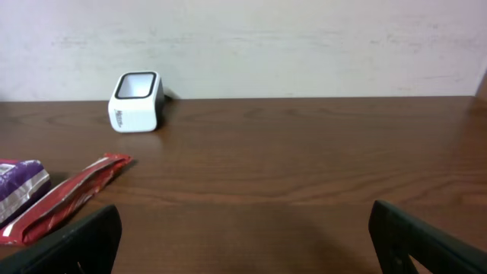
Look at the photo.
Where should a text box go to avoid covering the red packet near x=66, y=197, right or left?
Right.
Would a rightward sideways sweep of the gripper, in the camera's view, be the direction that could clip the red packet near x=66, y=197?
No.
To bring the purple packet near x=24, y=175 and the gripper together by moving only the purple packet near x=24, y=175, which way should it go in the camera view: left or right?
Right.
